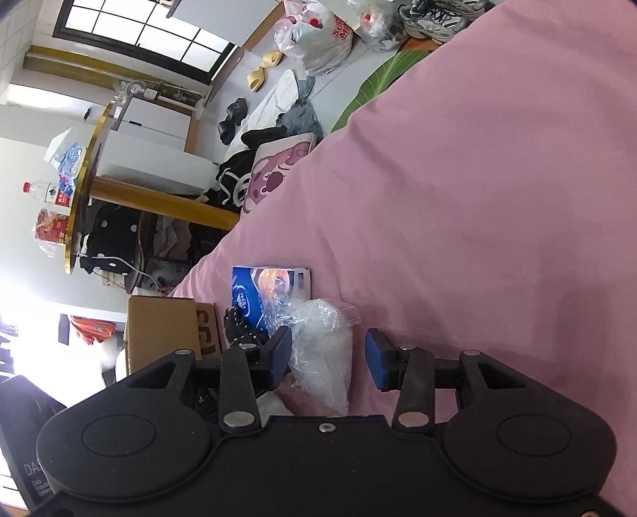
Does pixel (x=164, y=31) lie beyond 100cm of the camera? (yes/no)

yes

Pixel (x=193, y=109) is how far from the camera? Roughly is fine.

about 234cm

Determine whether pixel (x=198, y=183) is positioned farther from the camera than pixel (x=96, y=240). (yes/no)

yes

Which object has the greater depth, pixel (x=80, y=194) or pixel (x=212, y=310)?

pixel (x=80, y=194)

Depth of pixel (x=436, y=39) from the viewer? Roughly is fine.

about 61cm

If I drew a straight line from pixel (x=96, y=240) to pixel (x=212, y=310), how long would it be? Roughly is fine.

about 113cm

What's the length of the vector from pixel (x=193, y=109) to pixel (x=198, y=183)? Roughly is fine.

about 145cm

